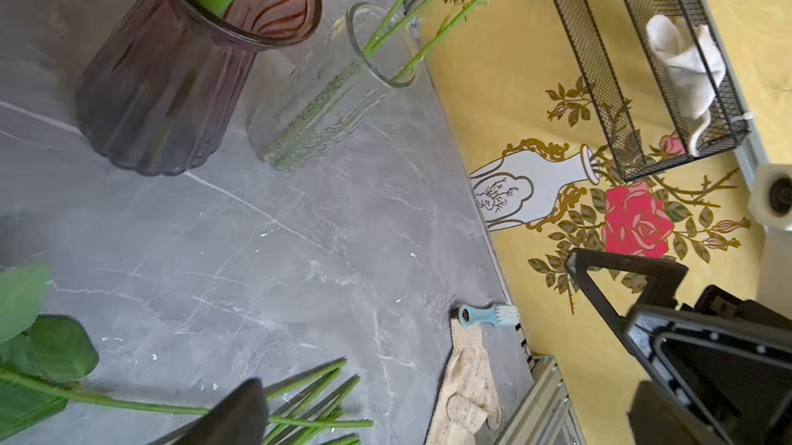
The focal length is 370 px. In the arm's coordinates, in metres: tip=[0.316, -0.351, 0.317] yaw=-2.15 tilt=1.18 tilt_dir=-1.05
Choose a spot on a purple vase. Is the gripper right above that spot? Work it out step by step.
Purple vase: pixel (156, 95)
Where the gripper would land: (142, 405)
Gap right in the picture ≈ -0.069 m (measured parallel to the ground, though from here the point appears right of the landing spot)
Gap up in the picture ≈ 0.180 m
Picture right, in the arm's axes = (cos(yaw), sin(yaw)) = (cos(-2.15), sin(-2.15)) = (-0.547, -0.837)
Picture up, in the arm's axes = (-sin(yaw), cos(yaw)) = (0.837, -0.547)
Move = gap right × picture right + gap up × picture up = -0.069 × (-0.547, -0.837) + 0.180 × (0.837, -0.547) = (0.188, -0.041) m
Goal = tip + move = (0.316, -0.351) + (0.188, -0.041) = (0.504, -0.392) m
Length of the move = √(0.188² + (-0.041)²) = 0.192 m
Lined up (within 0.02 m)? 0.192 ≥ 0.02, so no
